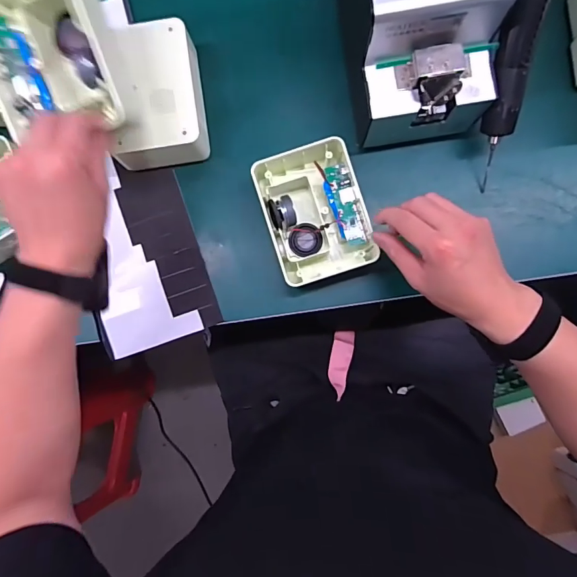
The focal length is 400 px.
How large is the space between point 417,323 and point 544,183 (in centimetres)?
26.6

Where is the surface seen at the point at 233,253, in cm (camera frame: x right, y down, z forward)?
(-6.7, -4.3, 48.9)

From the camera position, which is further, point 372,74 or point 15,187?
point 372,74

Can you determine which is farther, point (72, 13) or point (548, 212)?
point (548, 212)

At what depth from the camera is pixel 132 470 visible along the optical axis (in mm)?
1141

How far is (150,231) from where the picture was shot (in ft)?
1.589

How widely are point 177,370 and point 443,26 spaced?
1066mm

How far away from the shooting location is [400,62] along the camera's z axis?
39.4 cm

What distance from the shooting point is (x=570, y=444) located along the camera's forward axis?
0.379 m

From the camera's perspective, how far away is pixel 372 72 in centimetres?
39.8

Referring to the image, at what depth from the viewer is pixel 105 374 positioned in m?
1.126

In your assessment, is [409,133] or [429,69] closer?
[429,69]

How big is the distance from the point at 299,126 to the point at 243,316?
0.258m

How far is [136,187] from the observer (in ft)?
1.595

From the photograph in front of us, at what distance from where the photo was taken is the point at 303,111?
0.521 metres

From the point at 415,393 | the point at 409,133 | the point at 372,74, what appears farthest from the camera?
the point at 415,393

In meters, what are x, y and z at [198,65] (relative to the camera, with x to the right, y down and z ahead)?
(-0.107, -0.266, 0.480)

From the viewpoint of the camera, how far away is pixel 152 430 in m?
1.191

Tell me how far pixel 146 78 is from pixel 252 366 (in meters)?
0.400

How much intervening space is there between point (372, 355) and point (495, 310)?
0.302 m

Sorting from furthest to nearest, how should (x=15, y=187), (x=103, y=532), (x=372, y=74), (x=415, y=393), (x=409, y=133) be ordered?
(x=103, y=532)
(x=415, y=393)
(x=409, y=133)
(x=372, y=74)
(x=15, y=187)

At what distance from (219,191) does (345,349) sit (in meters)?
0.286

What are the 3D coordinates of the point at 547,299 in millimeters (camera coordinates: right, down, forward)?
(238, 10, 371)
